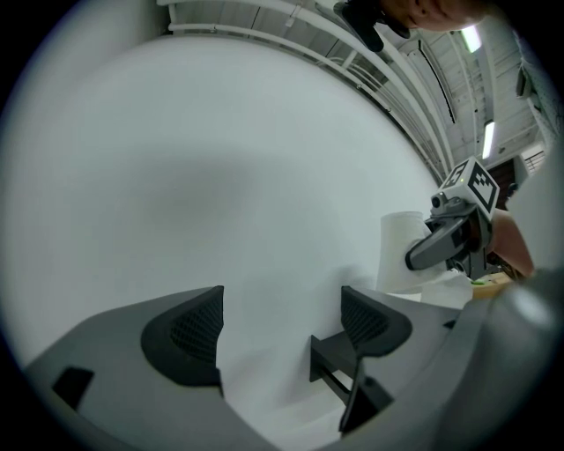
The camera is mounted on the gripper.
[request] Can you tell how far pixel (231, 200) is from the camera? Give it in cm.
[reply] I'd estimate 15.0 centimetres.
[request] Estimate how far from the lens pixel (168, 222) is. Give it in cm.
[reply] It's 11.6 centimetres away.
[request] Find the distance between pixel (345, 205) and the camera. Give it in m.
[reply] It's 0.210 metres away.
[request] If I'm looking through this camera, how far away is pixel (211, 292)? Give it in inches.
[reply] Around 2.8 inches.
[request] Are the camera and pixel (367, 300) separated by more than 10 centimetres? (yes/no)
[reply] No.
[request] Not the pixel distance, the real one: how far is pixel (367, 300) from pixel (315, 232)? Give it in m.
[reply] Straight line: 0.128 metres.
